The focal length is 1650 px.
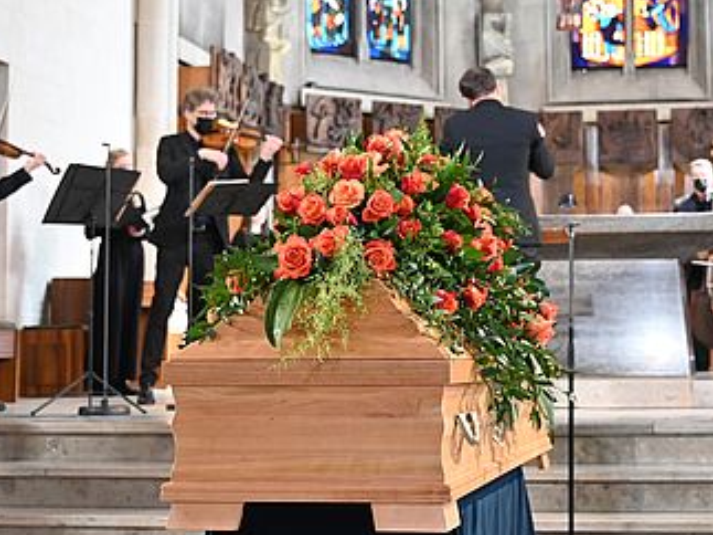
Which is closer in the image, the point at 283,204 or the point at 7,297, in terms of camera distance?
the point at 283,204

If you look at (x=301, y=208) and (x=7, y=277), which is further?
(x=7, y=277)

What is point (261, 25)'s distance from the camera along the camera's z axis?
1662 cm

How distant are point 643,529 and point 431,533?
2682 millimetres

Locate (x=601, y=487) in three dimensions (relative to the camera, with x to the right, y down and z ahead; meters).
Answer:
(1.01, 0.91, 6.77)

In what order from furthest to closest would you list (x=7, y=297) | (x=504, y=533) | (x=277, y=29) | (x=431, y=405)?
(x=277, y=29) > (x=7, y=297) > (x=504, y=533) > (x=431, y=405)

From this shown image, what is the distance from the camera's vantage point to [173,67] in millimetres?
14332

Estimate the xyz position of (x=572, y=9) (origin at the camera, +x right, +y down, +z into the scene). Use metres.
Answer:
(1.79, -2.12, 13.48)

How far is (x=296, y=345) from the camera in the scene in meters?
3.74

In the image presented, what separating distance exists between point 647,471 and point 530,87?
39.7 ft

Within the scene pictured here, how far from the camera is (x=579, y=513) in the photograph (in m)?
6.69

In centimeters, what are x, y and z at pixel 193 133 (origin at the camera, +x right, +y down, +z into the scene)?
(-91, -75, 933)

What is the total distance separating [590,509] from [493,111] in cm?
184

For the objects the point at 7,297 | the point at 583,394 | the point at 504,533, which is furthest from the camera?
the point at 7,297

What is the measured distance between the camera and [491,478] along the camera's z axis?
4.18 metres

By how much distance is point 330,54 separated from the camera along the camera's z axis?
17.9 metres

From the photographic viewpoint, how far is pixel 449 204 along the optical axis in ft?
13.4

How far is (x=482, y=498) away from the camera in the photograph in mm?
4154

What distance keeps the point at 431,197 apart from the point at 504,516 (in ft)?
3.16

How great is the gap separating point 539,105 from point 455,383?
14998 millimetres

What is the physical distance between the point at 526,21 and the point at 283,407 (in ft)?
50.5

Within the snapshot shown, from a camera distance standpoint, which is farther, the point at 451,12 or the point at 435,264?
the point at 451,12

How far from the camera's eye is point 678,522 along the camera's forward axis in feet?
20.8
